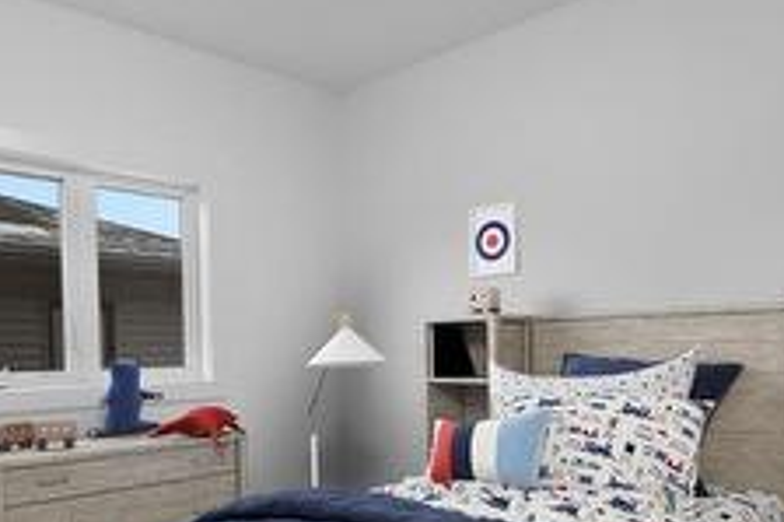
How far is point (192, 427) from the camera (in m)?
3.090
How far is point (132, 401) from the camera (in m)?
3.111
